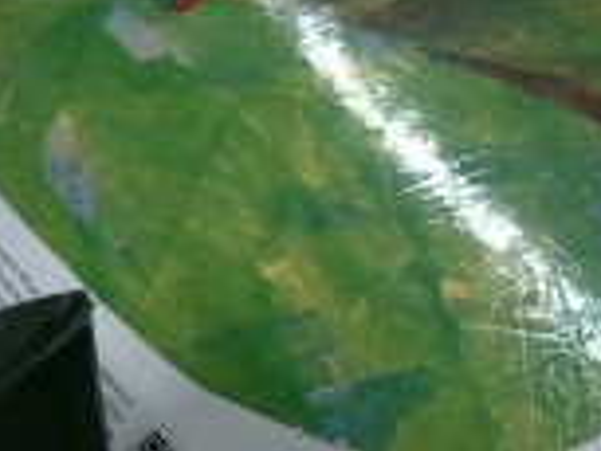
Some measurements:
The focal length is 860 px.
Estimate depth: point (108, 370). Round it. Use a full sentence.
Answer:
Point (108, 370) sits 10 cm from the camera.
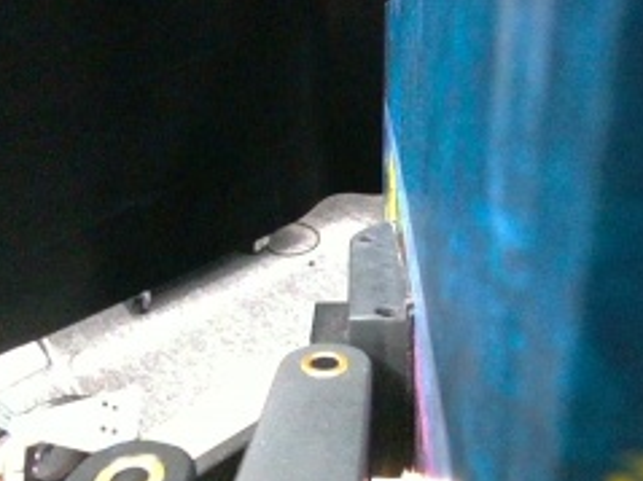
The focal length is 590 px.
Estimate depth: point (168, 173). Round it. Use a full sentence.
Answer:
Point (168, 173) sits 147 cm from the camera.
